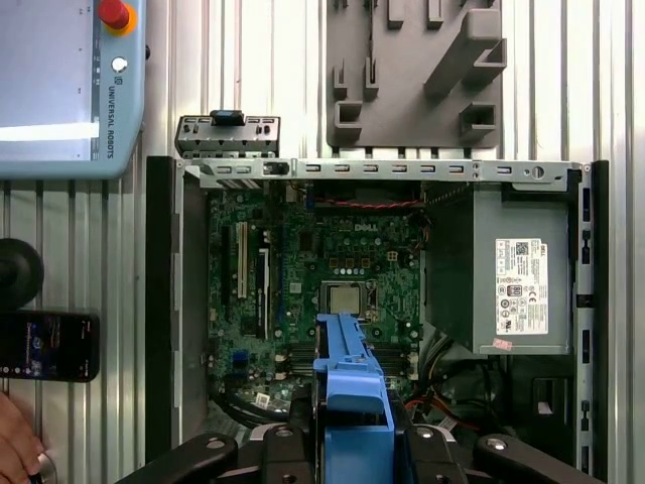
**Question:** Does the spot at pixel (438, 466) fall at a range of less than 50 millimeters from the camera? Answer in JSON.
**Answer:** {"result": false}

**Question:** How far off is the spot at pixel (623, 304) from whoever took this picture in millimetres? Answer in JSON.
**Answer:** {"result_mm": 481}

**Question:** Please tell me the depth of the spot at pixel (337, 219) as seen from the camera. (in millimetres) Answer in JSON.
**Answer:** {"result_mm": 458}

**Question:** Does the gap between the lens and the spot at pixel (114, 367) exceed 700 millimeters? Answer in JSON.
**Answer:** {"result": false}

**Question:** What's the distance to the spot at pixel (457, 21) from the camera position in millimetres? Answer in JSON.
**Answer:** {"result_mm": 472}

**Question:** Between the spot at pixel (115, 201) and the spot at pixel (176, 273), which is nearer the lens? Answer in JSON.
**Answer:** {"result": "spot at pixel (176, 273)"}

